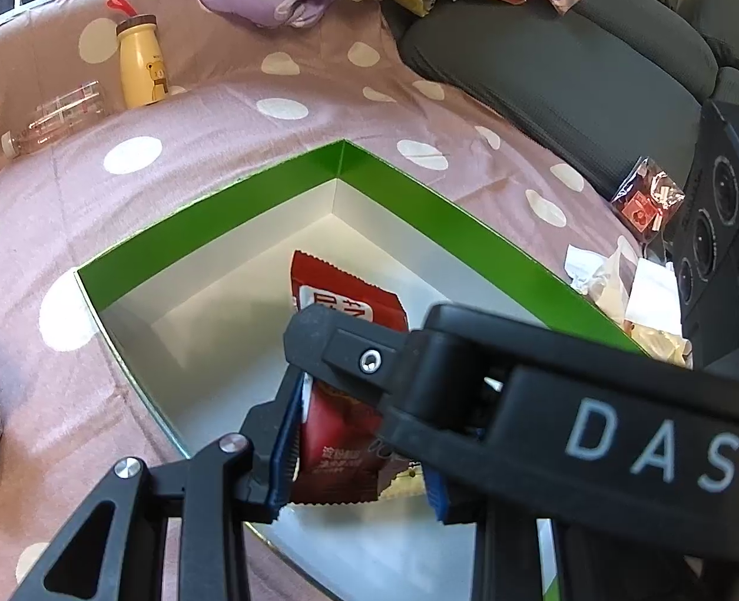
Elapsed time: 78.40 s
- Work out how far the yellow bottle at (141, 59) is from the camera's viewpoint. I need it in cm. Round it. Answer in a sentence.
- It's roughly 33 cm from the lens.
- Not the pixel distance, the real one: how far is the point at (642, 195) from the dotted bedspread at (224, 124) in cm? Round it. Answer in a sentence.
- I get 62 cm.
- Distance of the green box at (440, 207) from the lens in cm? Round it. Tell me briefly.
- 22 cm or so.
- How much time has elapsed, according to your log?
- The elapsed time is 78.40 s.
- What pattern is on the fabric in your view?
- white polka dots
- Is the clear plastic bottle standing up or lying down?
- lying down
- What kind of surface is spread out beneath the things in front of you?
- They are on a soft, pinkish fabric cover.
